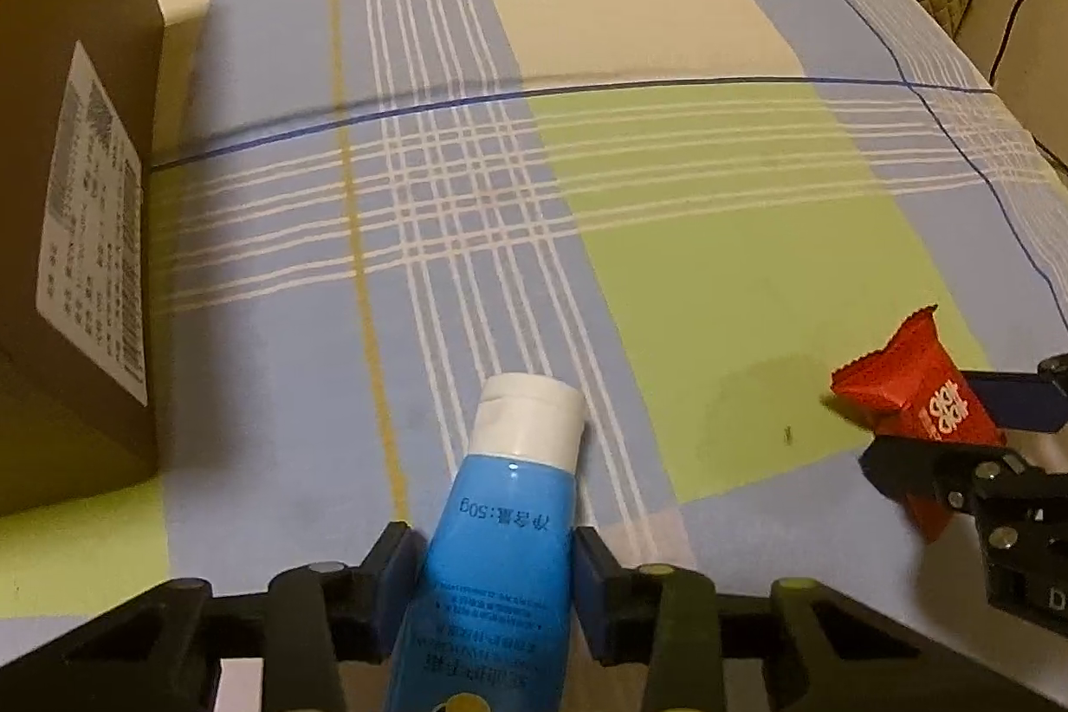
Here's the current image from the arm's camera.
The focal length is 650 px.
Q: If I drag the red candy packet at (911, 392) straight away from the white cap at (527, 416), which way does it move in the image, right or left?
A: Right
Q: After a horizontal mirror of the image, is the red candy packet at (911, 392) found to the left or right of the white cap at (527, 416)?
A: Left
